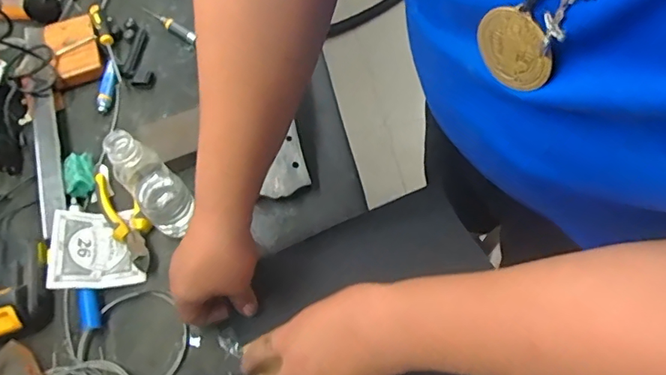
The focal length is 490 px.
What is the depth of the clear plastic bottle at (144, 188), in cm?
52.5
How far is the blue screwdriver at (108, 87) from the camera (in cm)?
70.2
